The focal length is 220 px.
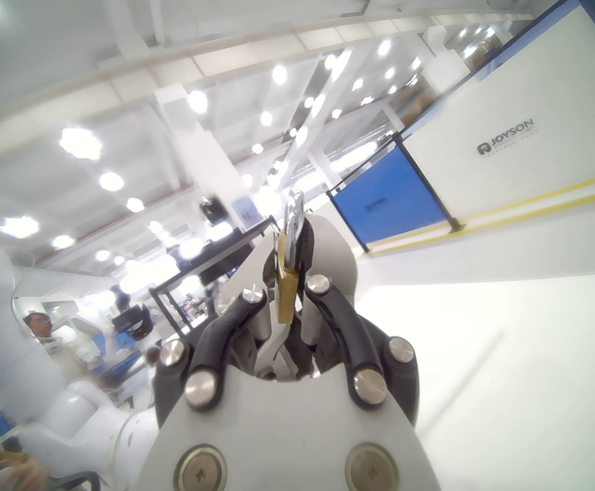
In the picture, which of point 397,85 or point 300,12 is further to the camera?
point 397,85

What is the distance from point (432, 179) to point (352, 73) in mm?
2703

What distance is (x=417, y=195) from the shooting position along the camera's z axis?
8.234ft

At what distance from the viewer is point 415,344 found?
1.384ft

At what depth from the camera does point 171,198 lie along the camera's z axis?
439.1 cm

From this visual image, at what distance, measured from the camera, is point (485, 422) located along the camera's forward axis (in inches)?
9.34

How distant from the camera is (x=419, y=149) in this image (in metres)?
2.18

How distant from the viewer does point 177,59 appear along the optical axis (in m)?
2.17

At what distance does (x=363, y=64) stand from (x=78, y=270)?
6901mm

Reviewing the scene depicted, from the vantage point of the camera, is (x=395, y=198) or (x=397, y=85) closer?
(x=395, y=198)

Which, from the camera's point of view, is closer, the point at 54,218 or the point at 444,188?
the point at 444,188

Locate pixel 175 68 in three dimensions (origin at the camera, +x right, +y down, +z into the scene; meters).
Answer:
(-1.157, -1.706, 2.149)

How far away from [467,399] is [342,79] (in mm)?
4595

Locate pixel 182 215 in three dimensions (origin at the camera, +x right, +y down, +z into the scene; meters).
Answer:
(-2.473, -0.503, 5.083)

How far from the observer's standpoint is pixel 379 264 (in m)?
3.01

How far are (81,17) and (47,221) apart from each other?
2.86 m

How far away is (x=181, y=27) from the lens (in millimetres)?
2116
